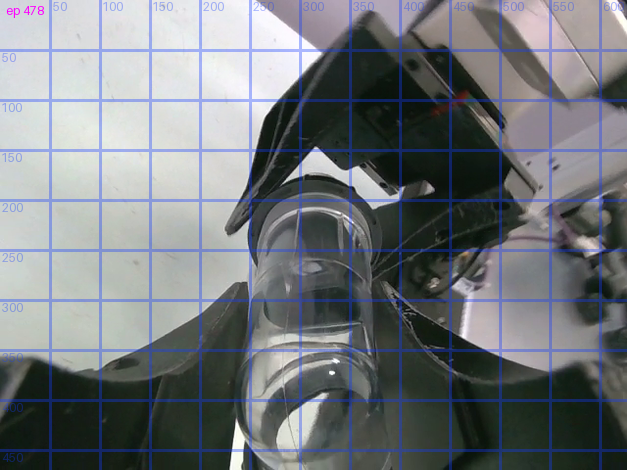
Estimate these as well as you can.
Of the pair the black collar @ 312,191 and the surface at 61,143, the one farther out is the surface at 61,143.
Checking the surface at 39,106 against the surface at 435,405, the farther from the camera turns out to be the surface at 39,106.
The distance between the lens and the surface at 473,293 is 59.7cm.
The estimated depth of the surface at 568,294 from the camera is 72.1cm.
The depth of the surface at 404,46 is 15.6cm.
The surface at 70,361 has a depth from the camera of 31.9cm.
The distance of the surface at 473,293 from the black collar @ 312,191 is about 50.4cm.
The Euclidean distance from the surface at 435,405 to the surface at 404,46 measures 14.1cm.
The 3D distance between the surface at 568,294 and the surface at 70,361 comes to 78.7cm.
